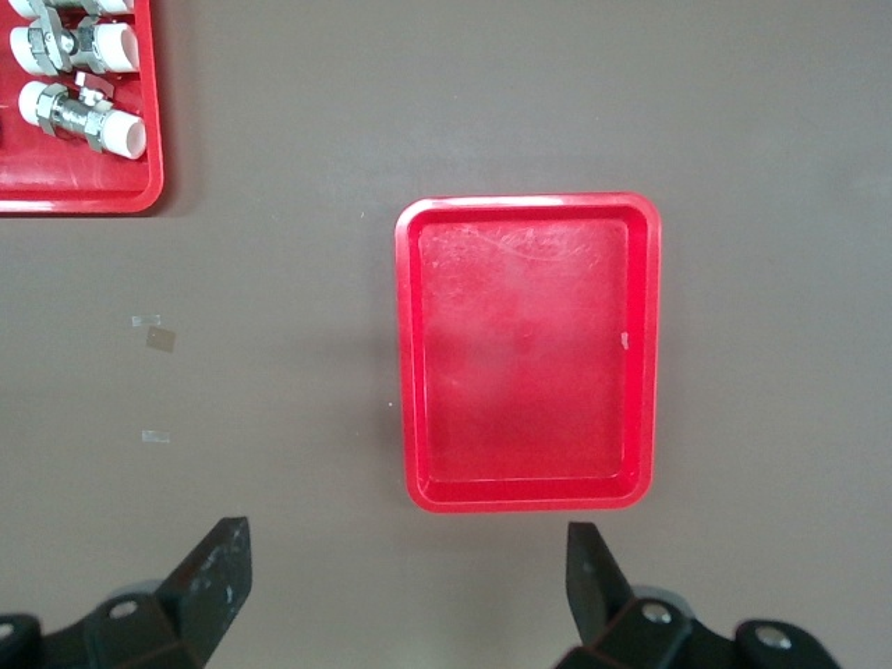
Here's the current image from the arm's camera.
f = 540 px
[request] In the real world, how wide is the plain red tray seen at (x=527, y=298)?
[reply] 25.9 centimetres
